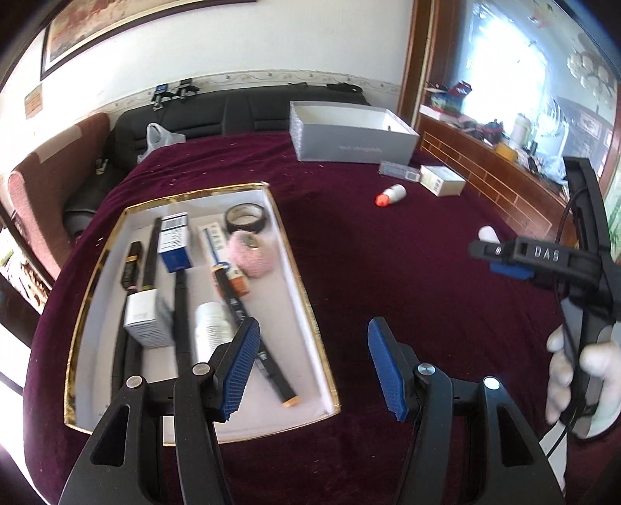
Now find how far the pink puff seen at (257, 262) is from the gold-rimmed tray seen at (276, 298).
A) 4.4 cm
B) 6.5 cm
A
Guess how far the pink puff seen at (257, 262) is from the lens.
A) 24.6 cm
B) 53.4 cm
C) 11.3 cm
A
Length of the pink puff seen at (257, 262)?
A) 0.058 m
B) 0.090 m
A
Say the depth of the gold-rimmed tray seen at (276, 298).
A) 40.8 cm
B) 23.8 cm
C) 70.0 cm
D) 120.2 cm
B
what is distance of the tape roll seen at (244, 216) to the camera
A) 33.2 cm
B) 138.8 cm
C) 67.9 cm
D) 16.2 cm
A
